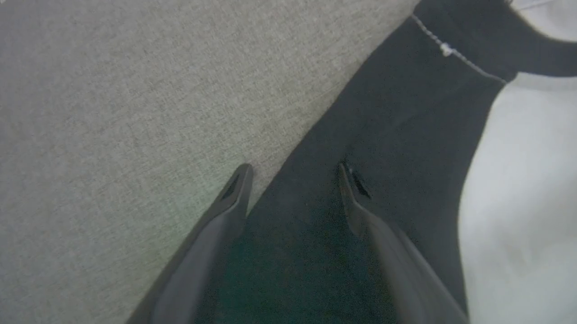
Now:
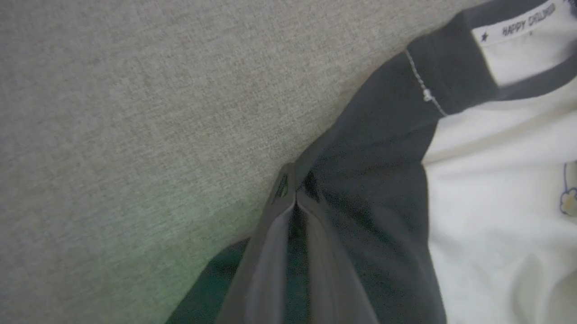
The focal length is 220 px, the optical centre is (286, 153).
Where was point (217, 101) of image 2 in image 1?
[188, 154]
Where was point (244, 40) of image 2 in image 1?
[208, 96]
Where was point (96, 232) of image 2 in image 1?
[110, 266]
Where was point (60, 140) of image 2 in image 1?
[83, 194]
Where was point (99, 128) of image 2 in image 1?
[107, 184]
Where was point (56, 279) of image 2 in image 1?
[88, 300]
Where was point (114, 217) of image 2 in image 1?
[121, 254]
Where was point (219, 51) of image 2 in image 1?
[188, 109]
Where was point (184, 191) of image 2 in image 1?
[168, 235]
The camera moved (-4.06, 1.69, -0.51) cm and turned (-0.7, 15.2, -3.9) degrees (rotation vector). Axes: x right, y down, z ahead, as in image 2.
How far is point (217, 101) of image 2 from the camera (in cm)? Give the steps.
Match in image 1: (188, 154)
Lens distortion: small
Without the rotation = (188, 154) rotated by (0.7, -15.2, 3.9) degrees = (107, 141)
Shift in x = 107 - 217 = -110 px
Pixels from centre = 107 - 286 = -179 px
Depth = (focal length * move right - pixels from centre * move ahead) / shift = (220 * (-4.06) - (-179) * (-0.51)) / (-110) = (-893.2 - 91.29) / (-110) = -984.49 / (-110) = 8.9 cm
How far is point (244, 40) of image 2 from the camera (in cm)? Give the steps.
Match in image 1: (208, 96)
Lens distortion: small
Without the rotation = (208, 96) rotated by (0.7, -15.2, 3.9) degrees = (138, 77)
Shift in x = 138 - 244 = -106 px
Pixels from centre = 138 - 286 = -148 px
Depth = (focal length * move right - pixels from centre * move ahead) / shift = (220 * (-4.06) - (-148) * (-0.51)) / (-106) = (-893.2 - 75.48) / (-106) = -968.68 / (-106) = 9.1 cm
